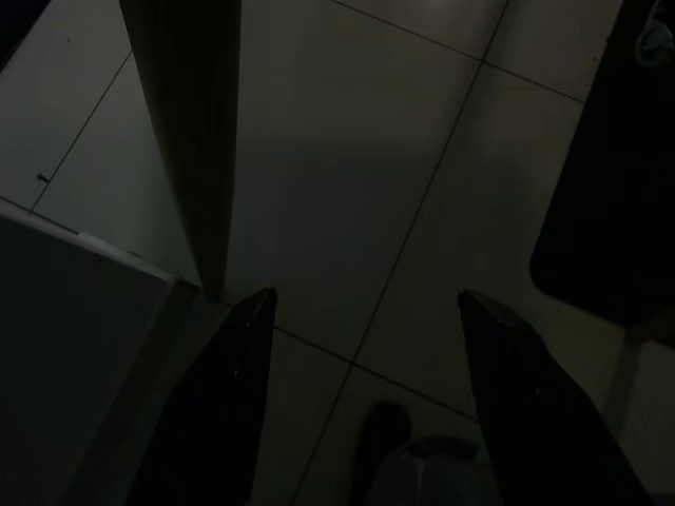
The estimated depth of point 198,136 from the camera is 23.9 centimeters.
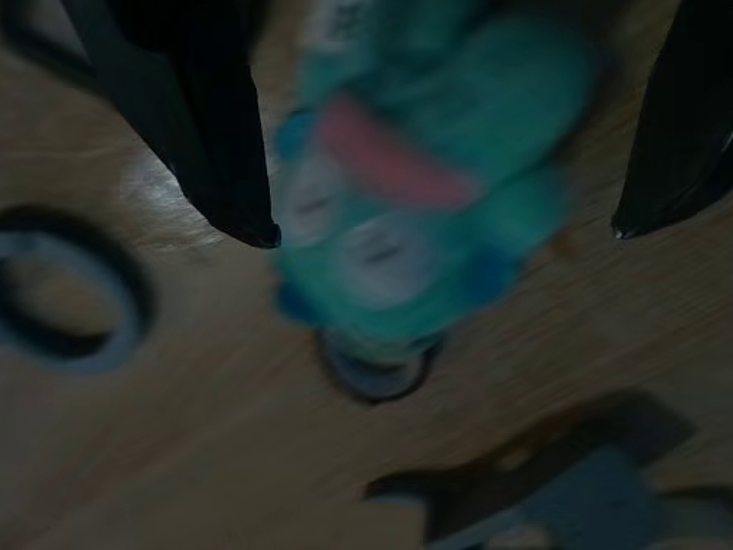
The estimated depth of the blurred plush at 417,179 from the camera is 13.6 centimeters.
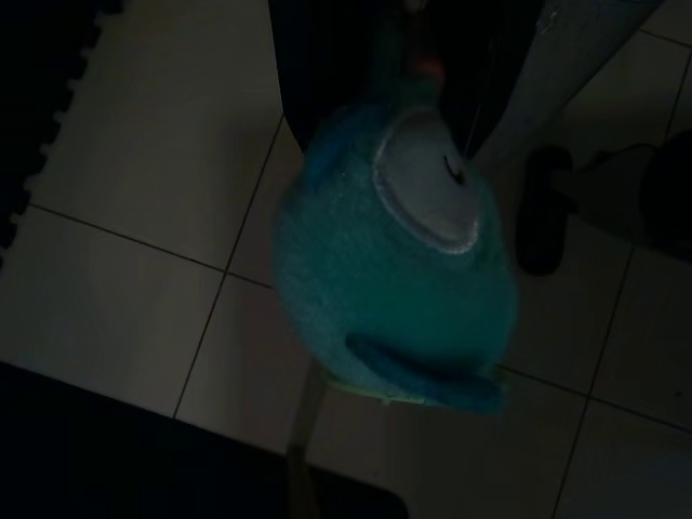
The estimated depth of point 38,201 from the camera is 66.3 centimeters.
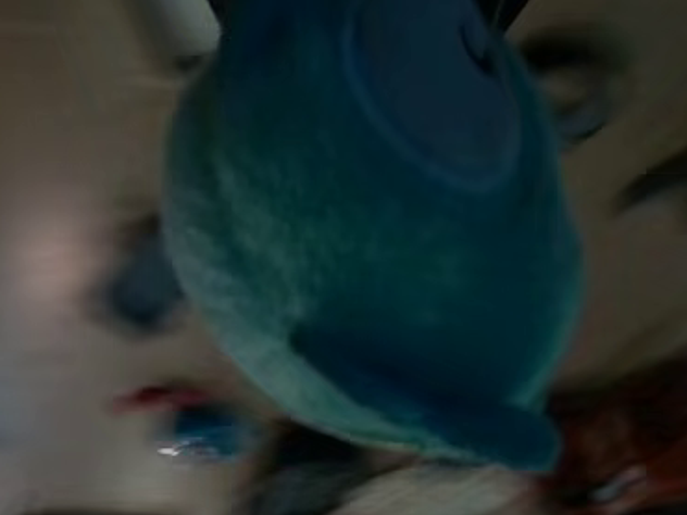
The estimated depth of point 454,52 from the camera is 6.4 centimeters.
